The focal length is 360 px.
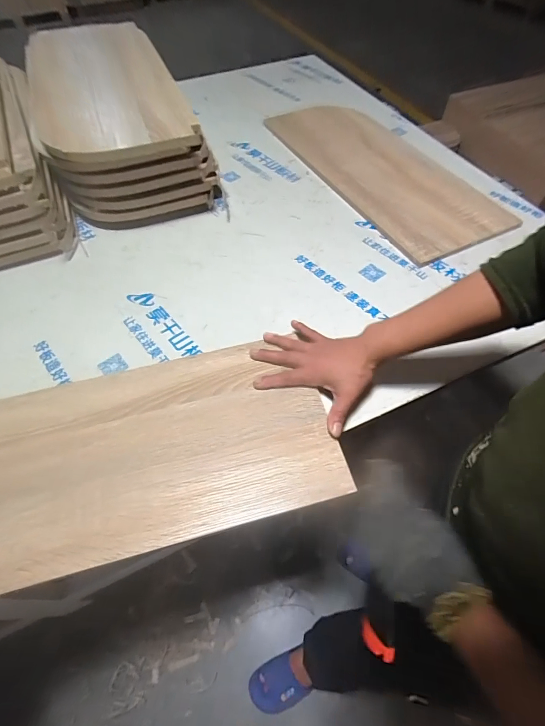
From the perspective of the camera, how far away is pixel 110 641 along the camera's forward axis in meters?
0.979

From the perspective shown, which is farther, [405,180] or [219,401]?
[405,180]

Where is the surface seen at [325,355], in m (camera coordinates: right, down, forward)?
(0.069, -0.010, 0.478)

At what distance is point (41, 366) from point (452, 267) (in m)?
0.674

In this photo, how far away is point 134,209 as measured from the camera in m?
0.669

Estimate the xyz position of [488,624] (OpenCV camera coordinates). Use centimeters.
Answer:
(18.2, 22.0, 30.6)

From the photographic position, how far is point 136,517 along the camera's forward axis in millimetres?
397

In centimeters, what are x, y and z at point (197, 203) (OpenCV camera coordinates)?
(-14.5, -30.7, 70.2)

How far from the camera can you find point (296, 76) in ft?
3.521

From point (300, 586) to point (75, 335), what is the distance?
3.042ft

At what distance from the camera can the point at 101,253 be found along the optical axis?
0.655 metres

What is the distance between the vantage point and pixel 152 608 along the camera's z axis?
1.024 metres

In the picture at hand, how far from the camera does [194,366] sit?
50.3 cm

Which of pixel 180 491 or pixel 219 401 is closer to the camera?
pixel 180 491

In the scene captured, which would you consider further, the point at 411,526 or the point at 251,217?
the point at 251,217

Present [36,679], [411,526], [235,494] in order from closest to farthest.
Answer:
1. [411,526]
2. [235,494]
3. [36,679]

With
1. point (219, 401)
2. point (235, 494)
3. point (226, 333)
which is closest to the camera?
point (235, 494)

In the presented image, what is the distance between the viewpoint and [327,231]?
687 millimetres

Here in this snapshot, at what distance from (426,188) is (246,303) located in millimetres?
457

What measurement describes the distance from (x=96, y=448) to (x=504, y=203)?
33.27 inches

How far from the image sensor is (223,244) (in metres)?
0.666

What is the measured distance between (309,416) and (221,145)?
0.681 metres

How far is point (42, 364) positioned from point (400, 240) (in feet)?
2.030
